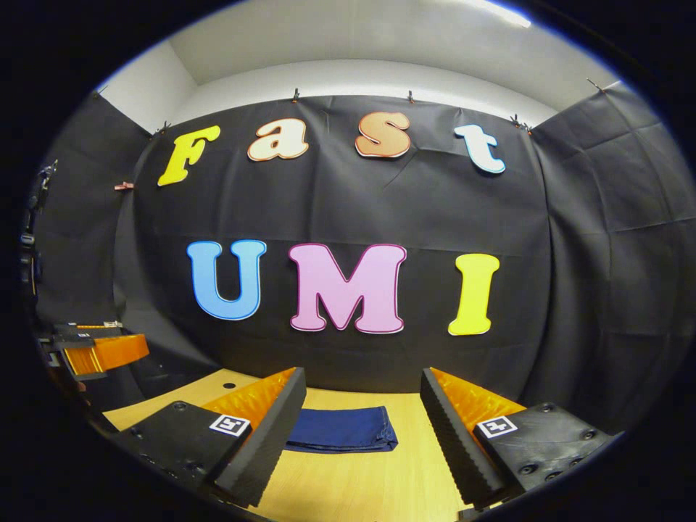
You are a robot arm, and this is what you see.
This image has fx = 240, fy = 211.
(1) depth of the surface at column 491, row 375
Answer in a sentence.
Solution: Its depth is about 636 mm.
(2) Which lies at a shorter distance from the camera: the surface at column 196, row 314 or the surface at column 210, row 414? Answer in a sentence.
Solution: The surface at column 210, row 414 is the nearer one.
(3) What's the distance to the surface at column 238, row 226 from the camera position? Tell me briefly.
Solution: Somewhere near 739 mm.
